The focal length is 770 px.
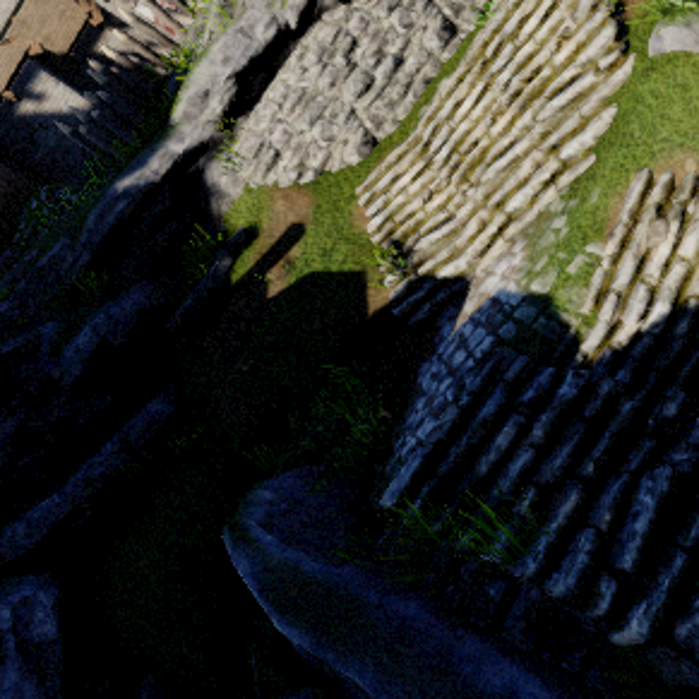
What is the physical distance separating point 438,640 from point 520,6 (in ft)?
29.3

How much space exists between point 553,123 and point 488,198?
1511 millimetres

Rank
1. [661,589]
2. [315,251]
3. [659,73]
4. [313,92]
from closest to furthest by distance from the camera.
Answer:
[661,589] → [659,73] → [315,251] → [313,92]

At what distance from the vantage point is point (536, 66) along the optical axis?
1102 centimetres

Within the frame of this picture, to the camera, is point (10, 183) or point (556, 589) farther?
point (10, 183)

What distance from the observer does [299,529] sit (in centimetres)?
896

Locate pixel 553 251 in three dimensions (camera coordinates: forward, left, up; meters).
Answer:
(9.69, -2.30, 1.22)

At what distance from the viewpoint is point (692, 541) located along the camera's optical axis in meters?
6.91

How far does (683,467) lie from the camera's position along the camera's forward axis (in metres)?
7.34

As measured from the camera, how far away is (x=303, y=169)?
1538 cm

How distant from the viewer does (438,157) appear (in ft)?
42.4

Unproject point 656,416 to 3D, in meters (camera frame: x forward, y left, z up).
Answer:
(7.89, -2.70, -0.55)

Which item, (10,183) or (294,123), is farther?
(10,183)

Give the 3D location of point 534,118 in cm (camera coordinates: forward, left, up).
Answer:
(1110, -245, 324)

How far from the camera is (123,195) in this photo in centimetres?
1453

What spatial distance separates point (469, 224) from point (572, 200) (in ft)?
7.32

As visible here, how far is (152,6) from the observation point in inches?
687

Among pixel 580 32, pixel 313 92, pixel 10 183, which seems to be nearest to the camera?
pixel 580 32

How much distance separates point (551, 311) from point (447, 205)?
12.9ft

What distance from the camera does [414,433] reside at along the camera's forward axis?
31.6 ft

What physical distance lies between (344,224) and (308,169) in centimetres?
176

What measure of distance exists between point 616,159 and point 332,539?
5.34 metres
